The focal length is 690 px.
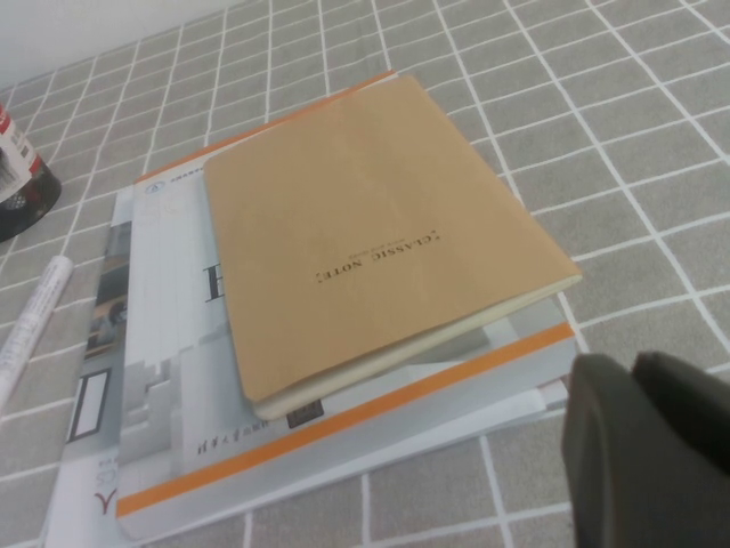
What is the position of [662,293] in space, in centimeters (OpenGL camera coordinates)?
(12.8, -0.5, -29.0)

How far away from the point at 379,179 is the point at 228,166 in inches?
4.52

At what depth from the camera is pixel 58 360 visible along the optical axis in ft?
1.295

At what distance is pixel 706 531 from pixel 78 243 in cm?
47.3

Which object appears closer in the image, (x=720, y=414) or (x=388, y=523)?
(x=720, y=414)

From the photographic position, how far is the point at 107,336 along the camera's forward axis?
0.380m

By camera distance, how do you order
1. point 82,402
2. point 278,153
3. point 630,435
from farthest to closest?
point 278,153, point 82,402, point 630,435

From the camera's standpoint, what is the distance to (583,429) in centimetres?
9.9

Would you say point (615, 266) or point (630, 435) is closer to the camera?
point (630, 435)

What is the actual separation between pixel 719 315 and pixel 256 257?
0.690 ft

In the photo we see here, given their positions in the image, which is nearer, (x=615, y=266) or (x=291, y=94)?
(x=615, y=266)

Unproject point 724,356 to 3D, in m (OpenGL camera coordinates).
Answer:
(0.138, -0.028, -0.260)

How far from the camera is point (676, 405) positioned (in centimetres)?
9.6

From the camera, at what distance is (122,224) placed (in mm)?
466

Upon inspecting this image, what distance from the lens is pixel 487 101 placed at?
0.440 metres

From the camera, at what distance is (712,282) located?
28.6 centimetres

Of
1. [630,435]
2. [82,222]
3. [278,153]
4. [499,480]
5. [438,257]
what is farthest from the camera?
[82,222]

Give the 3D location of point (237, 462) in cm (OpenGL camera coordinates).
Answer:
(-4.7, -7.2, -27.5)

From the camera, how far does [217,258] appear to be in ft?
1.240

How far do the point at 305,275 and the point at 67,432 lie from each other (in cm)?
14.3

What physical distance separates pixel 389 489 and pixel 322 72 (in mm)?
375

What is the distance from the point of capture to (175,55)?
674mm

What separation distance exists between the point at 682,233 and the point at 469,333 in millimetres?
114
